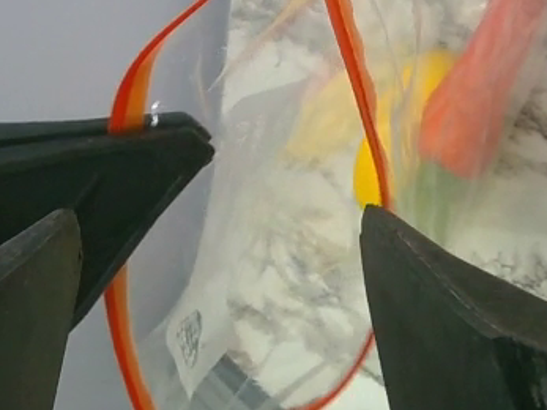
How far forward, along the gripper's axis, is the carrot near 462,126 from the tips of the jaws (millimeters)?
About 144 mm along the axis.

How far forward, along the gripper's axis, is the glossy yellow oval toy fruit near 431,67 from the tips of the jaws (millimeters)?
About 181 mm along the axis.

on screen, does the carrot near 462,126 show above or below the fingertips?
The carrot near 462,126 appears above the fingertips in the photo.

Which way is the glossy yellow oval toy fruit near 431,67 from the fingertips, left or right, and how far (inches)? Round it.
Probably 5 in to the right.

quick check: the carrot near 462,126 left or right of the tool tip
Right, judging by the image.

